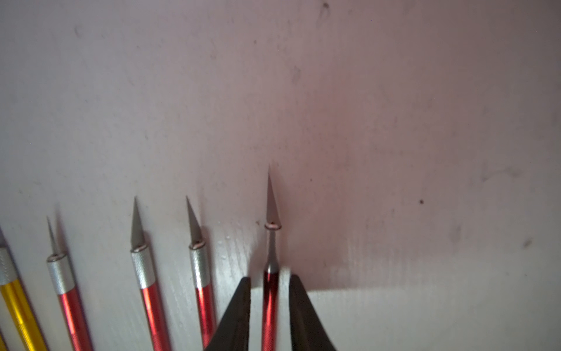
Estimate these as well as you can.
- pixel (492, 253) depth (from camera): 8.0 cm
- depth reading for pixel (301, 325): 6.5 cm
- camera-to-pixel (503, 190) distance: 7.4 cm
- pixel (74, 79) range from camera: 8.6 cm
- pixel (376, 151) camera range: 7.7 cm
